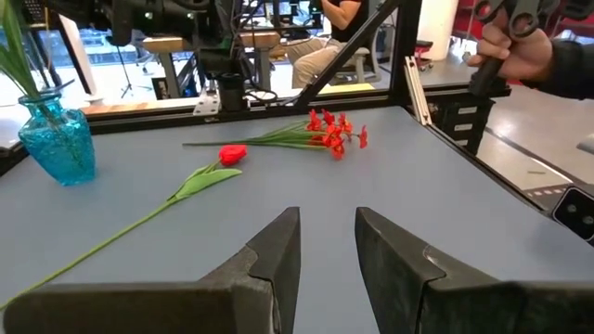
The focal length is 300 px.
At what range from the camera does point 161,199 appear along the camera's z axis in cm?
40.0

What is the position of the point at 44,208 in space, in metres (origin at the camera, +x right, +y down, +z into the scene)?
(-0.337, 0.051, 0.391)

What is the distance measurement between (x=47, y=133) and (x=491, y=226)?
566mm

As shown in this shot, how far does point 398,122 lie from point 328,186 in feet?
0.887

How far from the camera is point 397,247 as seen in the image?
7.4cm

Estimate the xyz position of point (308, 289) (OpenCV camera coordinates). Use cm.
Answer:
(0.8, 11.1, 27.9)

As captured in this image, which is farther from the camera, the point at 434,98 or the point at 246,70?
the point at 434,98

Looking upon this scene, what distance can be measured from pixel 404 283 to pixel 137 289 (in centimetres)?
5.4

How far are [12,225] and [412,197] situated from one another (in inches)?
19.70

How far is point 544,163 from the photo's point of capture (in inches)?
84.20

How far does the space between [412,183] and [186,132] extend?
42.3 cm

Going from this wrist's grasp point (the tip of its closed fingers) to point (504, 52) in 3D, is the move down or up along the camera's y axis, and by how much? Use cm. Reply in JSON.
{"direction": "up", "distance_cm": 16.9}

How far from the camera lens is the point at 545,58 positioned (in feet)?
1.283

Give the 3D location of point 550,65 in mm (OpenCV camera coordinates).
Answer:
(334, -139, 396)

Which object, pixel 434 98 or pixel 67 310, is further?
pixel 434 98

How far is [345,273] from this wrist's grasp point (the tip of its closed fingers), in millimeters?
203

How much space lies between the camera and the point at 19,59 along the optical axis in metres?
0.352

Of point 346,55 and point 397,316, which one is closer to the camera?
point 397,316

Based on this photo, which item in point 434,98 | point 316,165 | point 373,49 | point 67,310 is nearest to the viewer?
point 67,310

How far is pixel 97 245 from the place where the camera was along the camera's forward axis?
1.091 ft

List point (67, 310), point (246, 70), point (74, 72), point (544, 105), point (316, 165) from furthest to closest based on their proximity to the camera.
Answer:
point (74, 72)
point (544, 105)
point (246, 70)
point (316, 165)
point (67, 310)

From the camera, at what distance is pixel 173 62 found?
1.721m

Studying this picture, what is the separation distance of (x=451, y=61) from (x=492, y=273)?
4.978m

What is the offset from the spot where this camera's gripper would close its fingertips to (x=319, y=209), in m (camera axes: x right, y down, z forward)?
(0.014, 0.030, 0.267)

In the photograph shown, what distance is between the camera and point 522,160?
7.221 feet

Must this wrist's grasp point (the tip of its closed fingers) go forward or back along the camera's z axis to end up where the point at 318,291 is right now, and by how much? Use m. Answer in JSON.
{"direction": "forward", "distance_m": 0.167}

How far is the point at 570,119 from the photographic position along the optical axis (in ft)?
9.164
